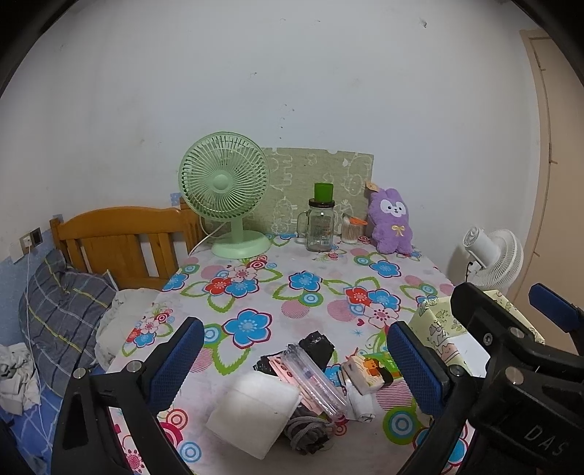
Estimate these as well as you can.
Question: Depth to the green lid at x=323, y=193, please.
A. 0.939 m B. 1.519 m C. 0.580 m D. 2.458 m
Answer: C.

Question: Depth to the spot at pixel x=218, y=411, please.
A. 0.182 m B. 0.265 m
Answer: A.

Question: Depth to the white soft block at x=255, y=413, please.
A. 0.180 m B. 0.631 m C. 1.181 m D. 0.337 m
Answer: A.

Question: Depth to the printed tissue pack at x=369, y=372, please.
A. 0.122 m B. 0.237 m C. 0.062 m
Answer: B.

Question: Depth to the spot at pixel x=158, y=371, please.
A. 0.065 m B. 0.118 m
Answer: A.

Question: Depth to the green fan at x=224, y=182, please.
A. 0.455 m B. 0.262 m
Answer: A.

